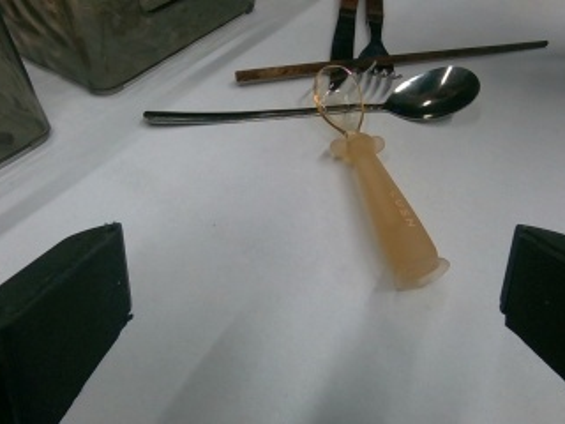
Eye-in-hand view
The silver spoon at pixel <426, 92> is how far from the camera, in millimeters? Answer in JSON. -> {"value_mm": 212}
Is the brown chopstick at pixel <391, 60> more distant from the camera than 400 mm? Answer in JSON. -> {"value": false}
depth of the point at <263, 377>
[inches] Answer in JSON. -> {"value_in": 4.8}
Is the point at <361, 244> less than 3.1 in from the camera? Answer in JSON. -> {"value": false}
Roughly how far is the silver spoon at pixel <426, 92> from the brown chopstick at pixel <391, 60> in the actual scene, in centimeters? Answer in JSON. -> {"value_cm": 4.6}
